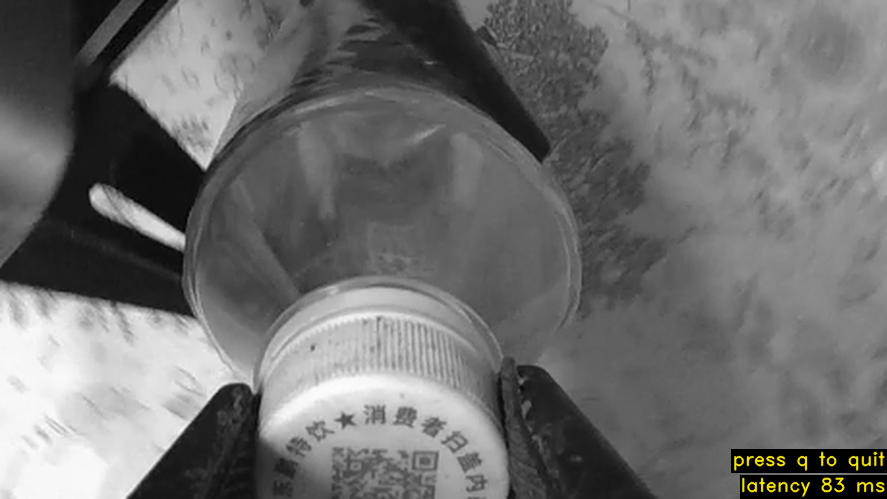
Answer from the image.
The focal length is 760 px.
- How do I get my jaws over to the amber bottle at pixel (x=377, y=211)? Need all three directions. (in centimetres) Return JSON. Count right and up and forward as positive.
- {"right_cm": 0.0, "up_cm": 1.4, "forward_cm": 2.6}
